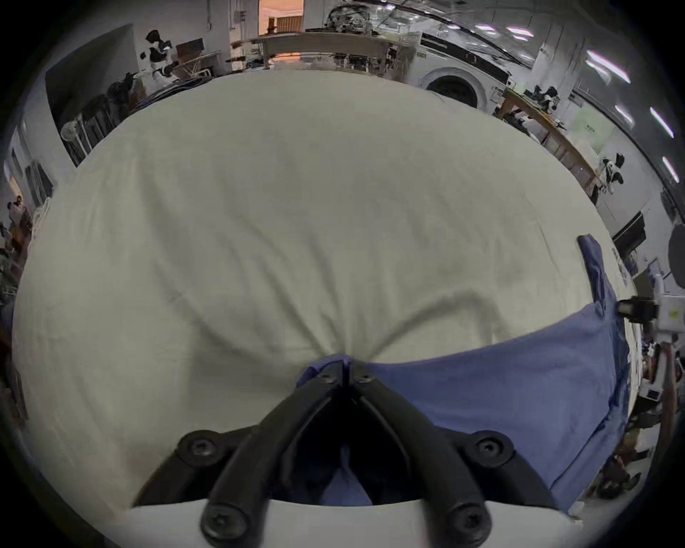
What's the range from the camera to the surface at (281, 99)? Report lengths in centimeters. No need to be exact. The surface at (281, 99) lies at roughly 23 centimeters from the camera.
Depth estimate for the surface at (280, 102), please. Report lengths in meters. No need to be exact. From the lens, the surface at (280, 102) is about 0.22 meters away.
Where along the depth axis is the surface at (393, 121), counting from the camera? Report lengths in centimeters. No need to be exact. In this image, the depth of the surface at (393, 121) is roughly 23 centimeters.
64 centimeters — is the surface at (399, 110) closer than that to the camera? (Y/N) Y
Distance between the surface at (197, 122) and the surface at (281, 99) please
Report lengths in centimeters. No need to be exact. The surface at (197, 122) and the surface at (281, 99) sit about 13 centimeters from each other.
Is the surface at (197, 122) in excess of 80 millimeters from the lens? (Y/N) Y
